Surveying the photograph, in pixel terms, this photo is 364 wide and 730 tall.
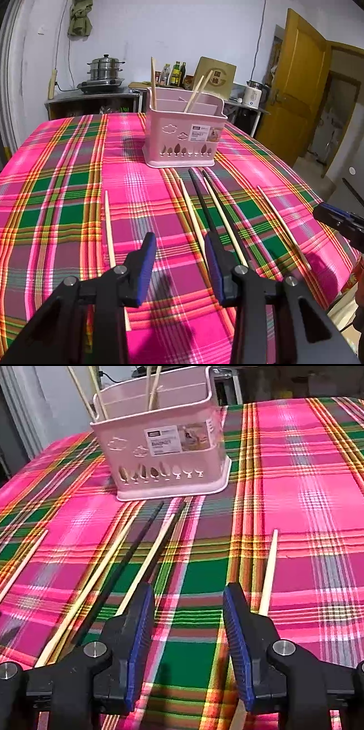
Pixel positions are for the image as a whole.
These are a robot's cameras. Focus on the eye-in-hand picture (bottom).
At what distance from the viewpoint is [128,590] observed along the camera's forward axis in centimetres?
25.6

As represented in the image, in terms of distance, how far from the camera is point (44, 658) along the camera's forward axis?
8.45 inches

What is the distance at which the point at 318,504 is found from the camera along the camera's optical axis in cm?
27.7

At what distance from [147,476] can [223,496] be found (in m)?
0.10

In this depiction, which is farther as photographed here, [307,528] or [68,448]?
[68,448]

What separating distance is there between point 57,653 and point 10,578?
5.59 inches

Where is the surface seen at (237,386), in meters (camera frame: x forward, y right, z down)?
(1.108, 0.236, -0.679)

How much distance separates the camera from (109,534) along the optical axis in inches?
12.90

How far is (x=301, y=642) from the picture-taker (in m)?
0.18

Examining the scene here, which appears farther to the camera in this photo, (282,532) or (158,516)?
(158,516)

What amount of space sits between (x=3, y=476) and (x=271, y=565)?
9.750ft

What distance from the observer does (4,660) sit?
0.718 ft

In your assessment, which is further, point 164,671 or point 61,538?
point 61,538

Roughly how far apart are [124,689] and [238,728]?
11.5cm

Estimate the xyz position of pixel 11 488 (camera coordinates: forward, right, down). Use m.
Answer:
(0.548, -0.361, -0.118)

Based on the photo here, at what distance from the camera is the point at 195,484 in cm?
34.7

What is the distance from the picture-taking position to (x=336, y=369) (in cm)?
115.0
